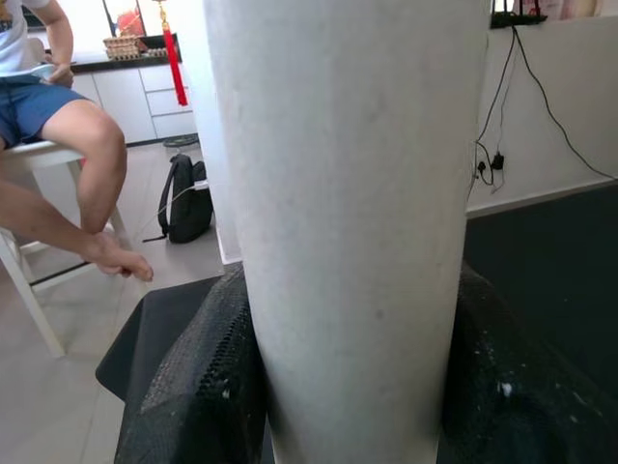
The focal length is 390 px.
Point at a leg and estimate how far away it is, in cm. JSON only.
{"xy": [357, 193], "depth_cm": 5.1}
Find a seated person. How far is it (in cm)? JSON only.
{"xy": [69, 126], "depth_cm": 95.6}
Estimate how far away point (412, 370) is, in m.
0.060
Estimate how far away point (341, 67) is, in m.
0.049
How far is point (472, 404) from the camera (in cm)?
6.1
